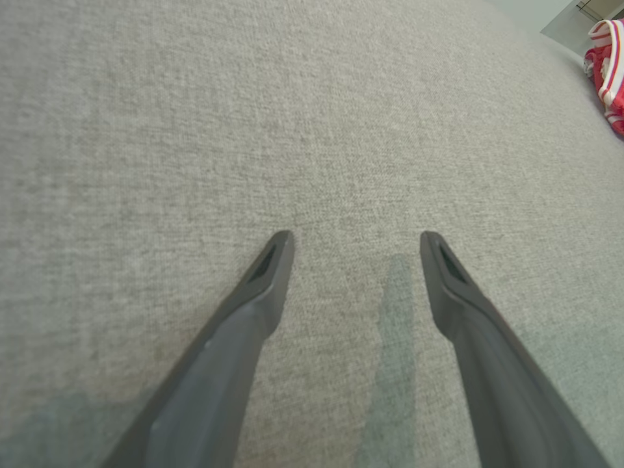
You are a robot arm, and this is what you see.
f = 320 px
Prompt: distance camera pixel (385,314)
Response: Roughly 9.9 centimetres.

Prompt: distance camera pixel (594,413)
Response: Roughly 12.6 centimetres.

Prompt: distance camera pixel (506,442)
Response: Roughly 5.2 centimetres.

Prompt: distance camera pixel (179,177)
Response: Roughly 8.9 centimetres.

Prompt: distance camera pixel (342,275)
Response: Roughly 9.8 centimetres.

Prompt: distance camera pixel (413,388)
Response: Roughly 9.7 centimetres.

Prompt: How far into the scene is pixel (562,276), counting from the camera?
Response: Roughly 14.1 centimetres.

